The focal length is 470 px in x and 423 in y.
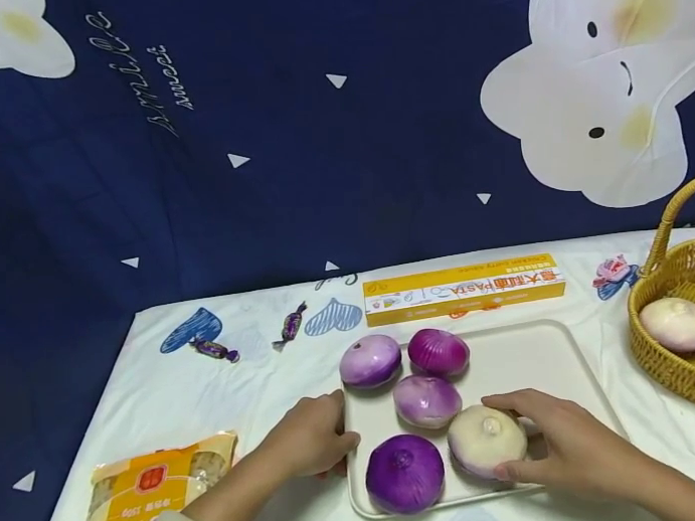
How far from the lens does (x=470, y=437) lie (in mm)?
456

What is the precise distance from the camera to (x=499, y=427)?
0.451m

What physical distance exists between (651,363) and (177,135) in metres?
0.618

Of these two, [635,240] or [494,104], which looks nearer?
[494,104]

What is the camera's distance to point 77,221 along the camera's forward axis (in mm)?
626

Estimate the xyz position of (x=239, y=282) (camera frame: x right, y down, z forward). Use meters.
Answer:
(-0.166, 0.037, 0.766)

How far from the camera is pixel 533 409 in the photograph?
43.0cm

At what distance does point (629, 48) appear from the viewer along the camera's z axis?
0.501 m

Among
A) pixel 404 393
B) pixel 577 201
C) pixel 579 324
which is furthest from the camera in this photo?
pixel 577 201

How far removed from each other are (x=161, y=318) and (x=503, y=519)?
0.559m

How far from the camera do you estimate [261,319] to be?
2.340ft

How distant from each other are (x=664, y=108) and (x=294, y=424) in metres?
0.605

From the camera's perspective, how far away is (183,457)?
0.548 meters

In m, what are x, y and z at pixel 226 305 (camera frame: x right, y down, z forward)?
(-0.185, 0.077, 0.761)

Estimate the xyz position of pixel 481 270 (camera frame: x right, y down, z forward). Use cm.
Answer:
(19.3, 1.6, 66.2)

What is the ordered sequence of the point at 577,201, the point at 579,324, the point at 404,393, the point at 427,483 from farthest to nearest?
1. the point at 577,201
2. the point at 579,324
3. the point at 404,393
4. the point at 427,483

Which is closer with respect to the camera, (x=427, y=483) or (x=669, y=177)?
(x=427, y=483)

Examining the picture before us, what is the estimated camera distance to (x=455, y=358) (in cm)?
54.7

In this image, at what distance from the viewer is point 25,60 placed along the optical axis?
0.509 meters

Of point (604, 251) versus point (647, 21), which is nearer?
point (647, 21)

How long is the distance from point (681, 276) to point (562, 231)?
177 millimetres

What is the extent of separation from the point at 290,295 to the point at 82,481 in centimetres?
34.1

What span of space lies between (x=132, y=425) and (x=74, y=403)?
0.075m
